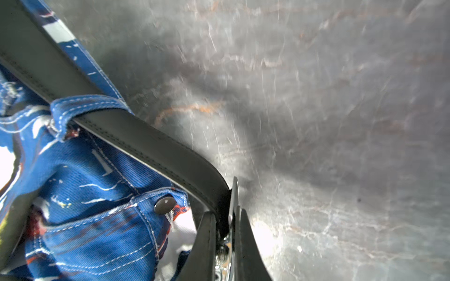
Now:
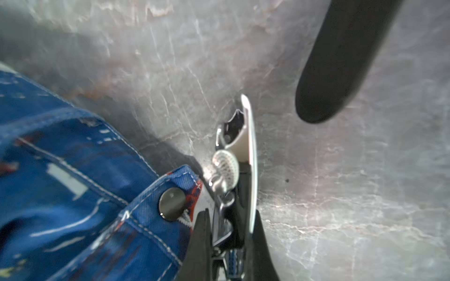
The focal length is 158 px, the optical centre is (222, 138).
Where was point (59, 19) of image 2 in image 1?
[198, 62]
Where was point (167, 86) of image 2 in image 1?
[265, 111]
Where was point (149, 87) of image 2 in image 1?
[250, 110]
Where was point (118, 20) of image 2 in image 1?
[239, 66]
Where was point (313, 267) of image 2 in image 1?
out of view
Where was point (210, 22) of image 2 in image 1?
[307, 73]
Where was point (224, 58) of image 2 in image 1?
[314, 97]
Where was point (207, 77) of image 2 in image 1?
[298, 108]
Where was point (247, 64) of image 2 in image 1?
[332, 103]
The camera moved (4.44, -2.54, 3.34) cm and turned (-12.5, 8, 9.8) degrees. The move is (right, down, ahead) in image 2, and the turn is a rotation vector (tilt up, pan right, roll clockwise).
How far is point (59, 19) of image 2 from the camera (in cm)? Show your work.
In image 1: (198, 62)
Lens distortion: small, but non-square pixels can throw off triangulation
Depth by eye ~ 9.8 cm
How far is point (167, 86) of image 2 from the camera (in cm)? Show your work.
In image 1: (265, 111)
Lens distortion: small
With the camera's turn undone = (265, 111) rotated by (12.5, -8, -9.8) degrees = (236, 69)
Parallax in x = 236 - 167 = 69 px
Pixels from centre = 236 - 222 = 14 px
Depth = (focal length * move right - pixels from centre * move ahead) / parallax = (158 * 4.44 - 14 * 3.34) / 69 = (701.52 - 46.76) / 69 = 654.76 / 69 = 9.5 cm
